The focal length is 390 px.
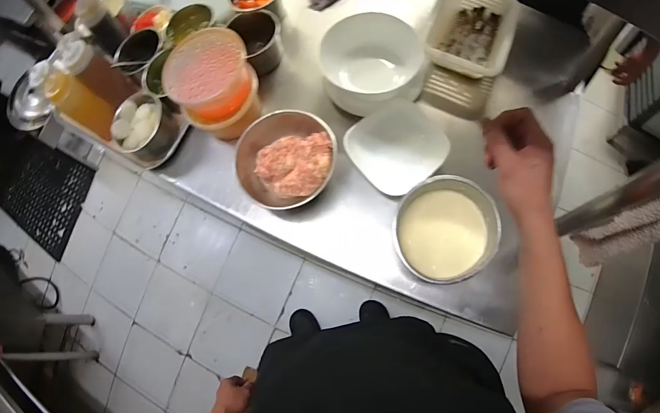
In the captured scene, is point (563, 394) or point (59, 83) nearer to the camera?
point (563, 394)

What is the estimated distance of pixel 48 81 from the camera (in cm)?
52.2

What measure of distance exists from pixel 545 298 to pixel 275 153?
0.47 metres

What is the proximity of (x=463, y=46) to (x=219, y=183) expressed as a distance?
535 mm

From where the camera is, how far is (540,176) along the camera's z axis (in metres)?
0.37

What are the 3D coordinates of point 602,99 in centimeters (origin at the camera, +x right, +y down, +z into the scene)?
(114.2, -43.9, 128.4)

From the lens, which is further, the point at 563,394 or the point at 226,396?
the point at 226,396

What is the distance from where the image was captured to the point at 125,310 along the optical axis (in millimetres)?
1399

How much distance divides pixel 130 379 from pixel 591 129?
7.193ft

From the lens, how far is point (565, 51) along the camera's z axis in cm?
68.6

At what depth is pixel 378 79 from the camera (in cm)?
68.8

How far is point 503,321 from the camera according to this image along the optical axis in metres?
0.59

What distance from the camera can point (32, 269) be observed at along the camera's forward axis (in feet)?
4.55

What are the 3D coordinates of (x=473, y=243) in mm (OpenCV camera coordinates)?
(217, 58, 558)

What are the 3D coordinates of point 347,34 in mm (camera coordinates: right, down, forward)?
(27, -315, 663)

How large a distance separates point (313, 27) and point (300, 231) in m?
0.43

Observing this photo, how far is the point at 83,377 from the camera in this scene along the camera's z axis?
1276 mm

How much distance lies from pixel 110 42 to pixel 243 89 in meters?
0.37

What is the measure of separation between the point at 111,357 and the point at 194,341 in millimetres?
396

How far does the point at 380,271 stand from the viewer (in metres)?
0.64
